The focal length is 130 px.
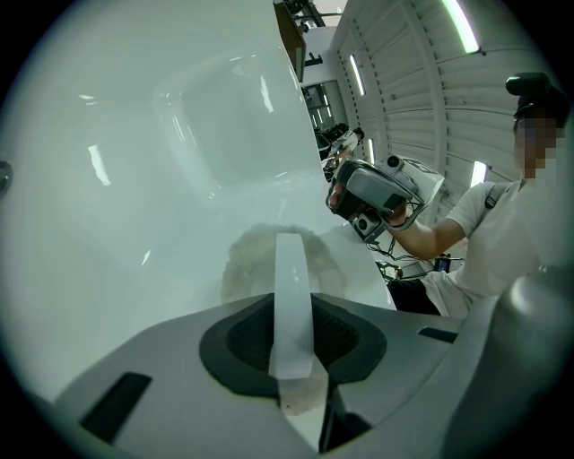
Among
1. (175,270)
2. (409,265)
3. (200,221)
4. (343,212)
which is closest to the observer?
(343,212)

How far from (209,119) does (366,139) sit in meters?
5.092

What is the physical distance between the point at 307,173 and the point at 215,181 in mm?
360

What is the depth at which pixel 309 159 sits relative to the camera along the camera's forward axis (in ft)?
1.659

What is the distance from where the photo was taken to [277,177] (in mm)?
513

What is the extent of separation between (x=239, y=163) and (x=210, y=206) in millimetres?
190

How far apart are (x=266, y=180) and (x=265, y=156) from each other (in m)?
0.092

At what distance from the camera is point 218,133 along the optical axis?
0.385 metres

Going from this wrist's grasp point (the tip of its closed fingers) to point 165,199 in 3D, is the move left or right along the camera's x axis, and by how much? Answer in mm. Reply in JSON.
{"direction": "left", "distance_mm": 340}

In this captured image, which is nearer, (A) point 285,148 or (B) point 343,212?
(B) point 343,212

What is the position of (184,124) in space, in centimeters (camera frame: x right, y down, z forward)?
(-35.7, -36.2, 32.8)

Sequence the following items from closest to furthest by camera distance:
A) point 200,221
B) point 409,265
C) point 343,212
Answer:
point 343,212 → point 200,221 → point 409,265

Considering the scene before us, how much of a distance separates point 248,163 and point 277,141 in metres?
0.135

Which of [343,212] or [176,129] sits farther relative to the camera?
[176,129]

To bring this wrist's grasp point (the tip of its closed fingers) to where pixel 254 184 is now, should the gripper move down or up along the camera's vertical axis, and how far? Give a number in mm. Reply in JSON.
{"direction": "up", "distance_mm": 227}

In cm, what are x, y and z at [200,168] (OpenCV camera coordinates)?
(-31.2, -21.4, 41.3)

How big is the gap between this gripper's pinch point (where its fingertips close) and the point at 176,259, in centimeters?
34.7

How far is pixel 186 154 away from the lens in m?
0.359

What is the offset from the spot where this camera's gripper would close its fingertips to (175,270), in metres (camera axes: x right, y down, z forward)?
(-0.291, 0.052, 0.166)

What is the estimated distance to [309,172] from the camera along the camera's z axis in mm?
527

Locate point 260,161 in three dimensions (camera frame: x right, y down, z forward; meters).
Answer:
(-0.101, -0.251, 0.471)

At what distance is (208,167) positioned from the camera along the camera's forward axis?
1.404 ft

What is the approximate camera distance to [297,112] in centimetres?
40.8

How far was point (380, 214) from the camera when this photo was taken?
0.594ft

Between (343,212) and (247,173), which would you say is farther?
(247,173)

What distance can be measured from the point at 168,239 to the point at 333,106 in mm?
6297

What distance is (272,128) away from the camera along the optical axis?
16.57 inches
